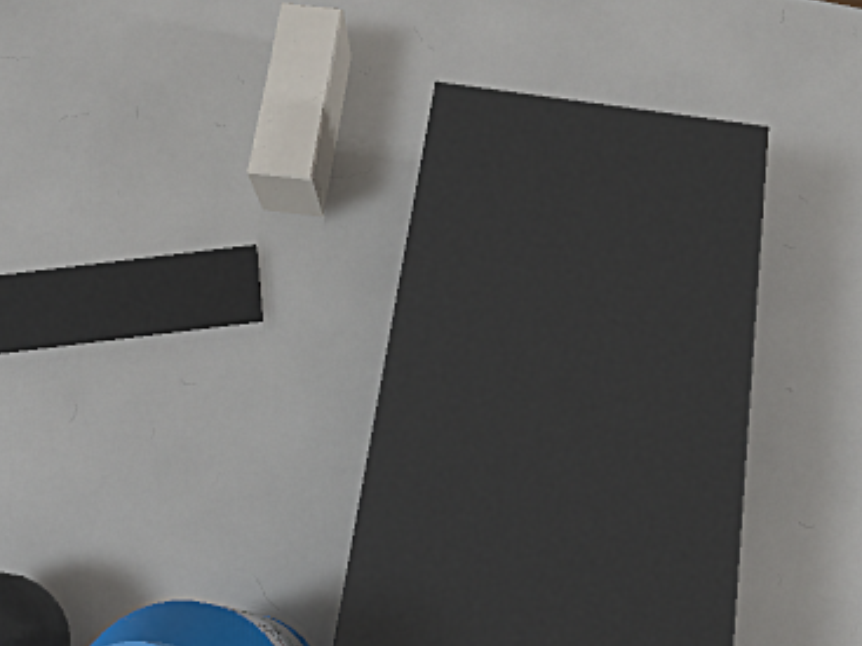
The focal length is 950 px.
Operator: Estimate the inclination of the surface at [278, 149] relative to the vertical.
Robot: 90°
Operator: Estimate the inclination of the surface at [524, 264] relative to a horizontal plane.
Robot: 0°
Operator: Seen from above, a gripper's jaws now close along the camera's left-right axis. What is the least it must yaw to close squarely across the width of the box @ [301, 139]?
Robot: 11°
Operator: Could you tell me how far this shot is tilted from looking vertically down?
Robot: 20°
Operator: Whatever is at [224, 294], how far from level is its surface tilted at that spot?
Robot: 0°
